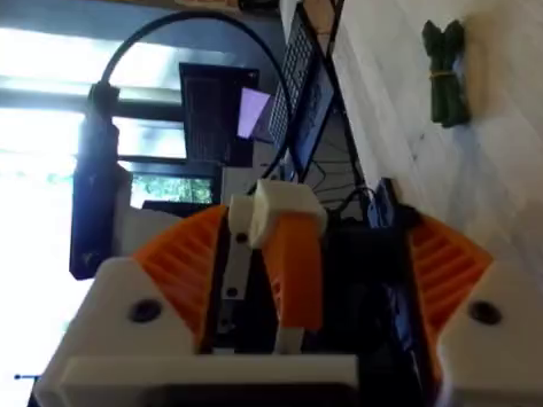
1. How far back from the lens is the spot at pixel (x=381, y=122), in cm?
about 55 cm
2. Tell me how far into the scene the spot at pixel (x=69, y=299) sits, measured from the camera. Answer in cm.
about 299 cm
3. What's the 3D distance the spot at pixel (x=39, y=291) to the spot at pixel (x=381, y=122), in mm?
about 3052 mm
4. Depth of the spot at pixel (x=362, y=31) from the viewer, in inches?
about 26 in
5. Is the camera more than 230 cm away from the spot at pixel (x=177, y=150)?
yes
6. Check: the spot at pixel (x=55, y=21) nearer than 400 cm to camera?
yes
